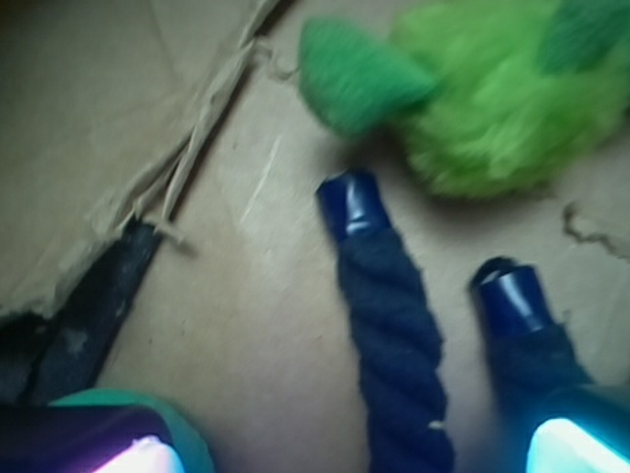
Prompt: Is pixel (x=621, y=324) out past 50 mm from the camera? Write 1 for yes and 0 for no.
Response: 1

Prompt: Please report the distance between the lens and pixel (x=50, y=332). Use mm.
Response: 91 mm.

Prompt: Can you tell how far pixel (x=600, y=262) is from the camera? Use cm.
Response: 9.6 cm.

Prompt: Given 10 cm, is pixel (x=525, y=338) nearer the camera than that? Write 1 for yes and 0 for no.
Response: 1

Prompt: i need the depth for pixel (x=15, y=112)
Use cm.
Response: 11.1 cm.

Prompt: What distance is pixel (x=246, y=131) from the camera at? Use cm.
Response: 10.6 cm.

